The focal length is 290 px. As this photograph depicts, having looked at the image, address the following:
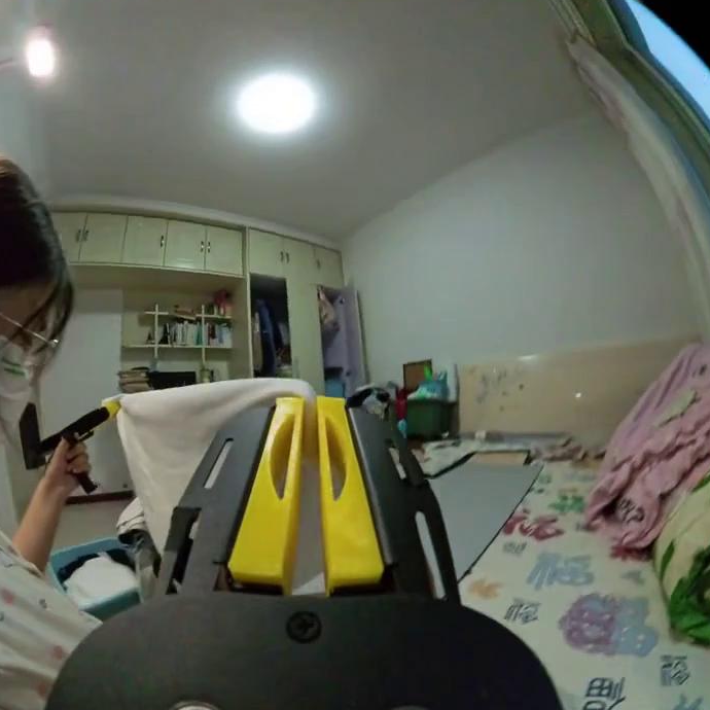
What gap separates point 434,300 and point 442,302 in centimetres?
15.3

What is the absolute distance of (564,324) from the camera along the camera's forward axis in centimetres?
333.4

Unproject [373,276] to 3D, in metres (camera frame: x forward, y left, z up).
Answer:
(5.705, -0.371, 1.548)

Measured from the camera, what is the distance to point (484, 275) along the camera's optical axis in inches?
162.43

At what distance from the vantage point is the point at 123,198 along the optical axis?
10.990ft

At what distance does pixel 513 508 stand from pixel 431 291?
3831 millimetres

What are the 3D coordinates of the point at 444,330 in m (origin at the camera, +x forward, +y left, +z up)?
(4.663, -1.437, 0.414)

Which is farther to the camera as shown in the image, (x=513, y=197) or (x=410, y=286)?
(x=410, y=286)

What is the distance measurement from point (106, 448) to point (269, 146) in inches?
209.85

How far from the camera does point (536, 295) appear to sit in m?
3.590

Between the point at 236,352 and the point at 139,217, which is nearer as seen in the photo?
the point at 139,217

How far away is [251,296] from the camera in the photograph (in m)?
5.064

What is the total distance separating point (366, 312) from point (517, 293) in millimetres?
2893

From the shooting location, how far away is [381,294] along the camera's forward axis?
18.276 ft

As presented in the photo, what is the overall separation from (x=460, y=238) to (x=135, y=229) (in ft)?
16.765

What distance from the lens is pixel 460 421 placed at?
4.349 meters

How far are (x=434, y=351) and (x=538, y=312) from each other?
1.769 meters

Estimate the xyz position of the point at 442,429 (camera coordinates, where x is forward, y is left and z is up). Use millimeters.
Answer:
(4289, -1372, -1094)

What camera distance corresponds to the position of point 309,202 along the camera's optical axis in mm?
4775

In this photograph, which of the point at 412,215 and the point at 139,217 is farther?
the point at 412,215

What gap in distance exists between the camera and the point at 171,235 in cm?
404.4
